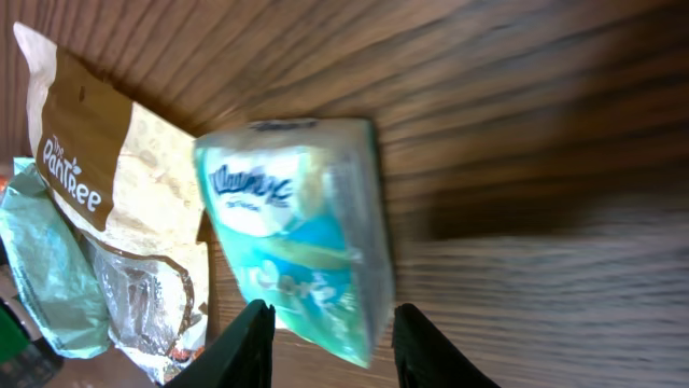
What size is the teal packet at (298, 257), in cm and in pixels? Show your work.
Actual size ≈ 6.8 cm
Edge pixels: (280, 121), (310, 341)
Size in the image = √((310 − 280)² + (341 − 121)²) = 222 px
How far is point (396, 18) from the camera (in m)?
0.084
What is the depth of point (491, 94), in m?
0.081
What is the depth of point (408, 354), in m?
0.078
